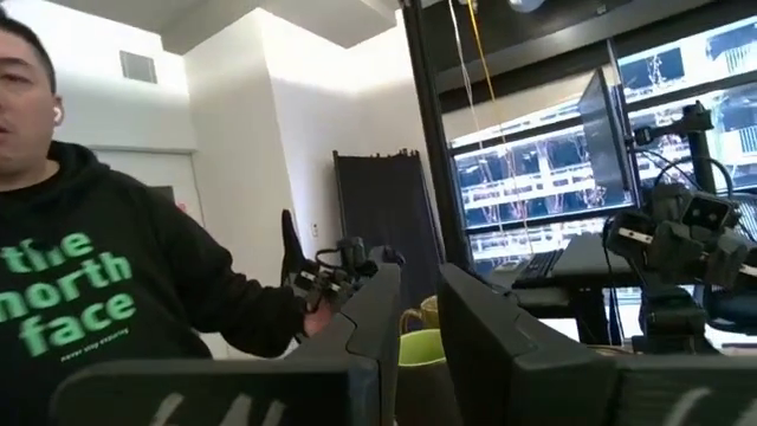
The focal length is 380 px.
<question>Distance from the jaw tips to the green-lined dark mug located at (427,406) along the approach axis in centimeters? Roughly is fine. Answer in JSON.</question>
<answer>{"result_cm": 16}</answer>
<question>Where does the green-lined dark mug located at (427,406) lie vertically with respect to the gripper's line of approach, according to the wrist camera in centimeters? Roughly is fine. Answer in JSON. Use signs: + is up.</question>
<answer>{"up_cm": -22}</answer>
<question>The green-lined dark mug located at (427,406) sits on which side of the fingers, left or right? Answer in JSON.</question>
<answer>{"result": "right"}</answer>
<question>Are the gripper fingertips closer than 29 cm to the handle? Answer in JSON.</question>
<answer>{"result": false}</answer>
